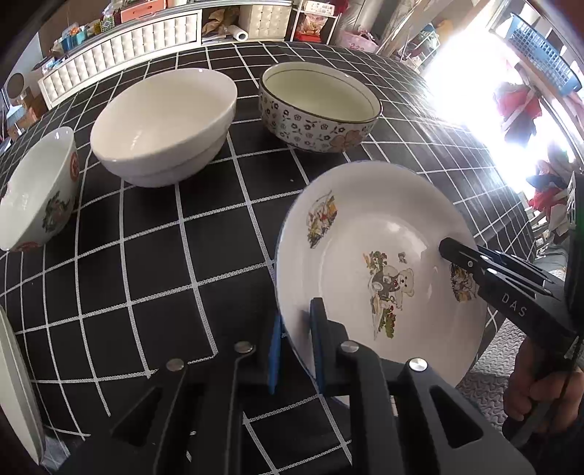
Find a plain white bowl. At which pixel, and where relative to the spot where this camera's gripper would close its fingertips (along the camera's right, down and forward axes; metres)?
(164, 124), offset (-0.109, -0.135, 0.013)

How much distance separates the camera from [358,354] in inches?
2.79

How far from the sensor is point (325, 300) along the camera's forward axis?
135 mm

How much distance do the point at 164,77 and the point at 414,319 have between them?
0.280m

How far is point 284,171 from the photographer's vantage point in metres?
0.176

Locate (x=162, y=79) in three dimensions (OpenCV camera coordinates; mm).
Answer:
(-111, -139, 123)

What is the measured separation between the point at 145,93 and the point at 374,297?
0.787ft

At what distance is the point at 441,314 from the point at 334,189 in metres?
0.132

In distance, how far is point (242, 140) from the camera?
0.180m

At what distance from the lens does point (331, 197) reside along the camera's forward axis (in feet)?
0.472

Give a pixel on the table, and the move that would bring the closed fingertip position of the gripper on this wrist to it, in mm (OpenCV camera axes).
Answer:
[153, 278], offset (-93, -13, -6)

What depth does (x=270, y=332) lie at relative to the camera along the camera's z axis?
0.281ft

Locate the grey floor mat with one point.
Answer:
(507, 347)

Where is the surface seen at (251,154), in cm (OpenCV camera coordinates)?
(-3.7, -7.7, 17.6)

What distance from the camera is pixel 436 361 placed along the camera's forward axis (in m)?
0.125

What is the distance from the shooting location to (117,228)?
5.07 inches

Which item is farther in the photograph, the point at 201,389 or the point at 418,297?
the point at 418,297

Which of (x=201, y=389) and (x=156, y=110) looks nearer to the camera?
(x=201, y=389)

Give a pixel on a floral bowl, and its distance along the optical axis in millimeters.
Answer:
[318, 106], 191 millimeters

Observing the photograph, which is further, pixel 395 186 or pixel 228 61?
pixel 228 61

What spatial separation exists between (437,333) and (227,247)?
0.171 metres
